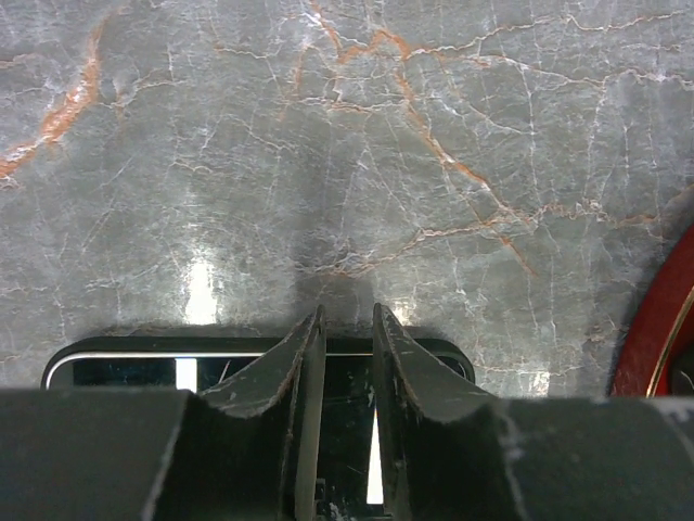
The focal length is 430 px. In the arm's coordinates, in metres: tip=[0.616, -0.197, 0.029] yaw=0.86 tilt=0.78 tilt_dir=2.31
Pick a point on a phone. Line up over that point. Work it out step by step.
Phone: pixel (120, 372)
Going straight down, the gripper lands at: (345, 308)
Error right in the image ~ -0.077 m
Error up in the image ~ -0.018 m
Image right, in the arm's axes = (cos(yaw), sin(yaw)) = (cos(0.86), sin(0.86)) = (0.652, 0.758)
Image up, in the arm's axes = (-sin(yaw), cos(yaw)) = (-0.758, 0.652)
Move = error right * image right + error up * image up = -0.077 * (0.652, 0.758) + (-0.018) * (-0.758, 0.652) = (-0.037, -0.070) m
New position = tip + move = (0.616, -0.197) + (-0.037, -0.070) = (0.579, -0.267) m
Length of the move = sqrt((-0.037)**2 + (-0.070)**2) = 0.079 m
Lined up before moving (within 0.02 m)? 0.079 >= 0.02, so no
